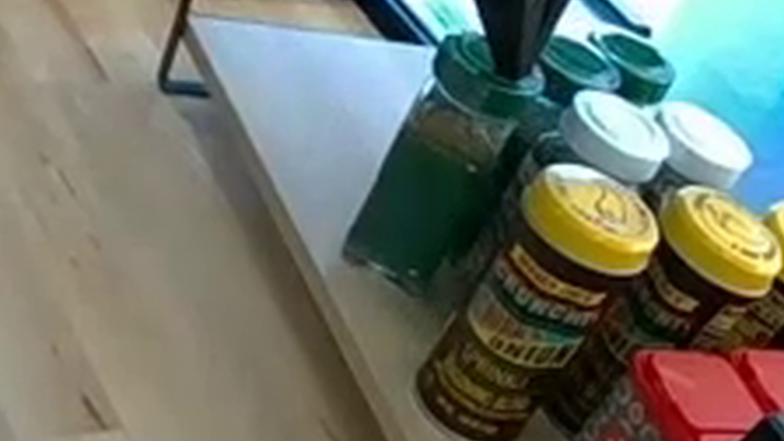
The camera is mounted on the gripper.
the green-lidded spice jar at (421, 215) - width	0.046 meters
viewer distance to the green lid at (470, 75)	0.457 meters
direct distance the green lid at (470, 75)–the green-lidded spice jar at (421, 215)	0.067 meters
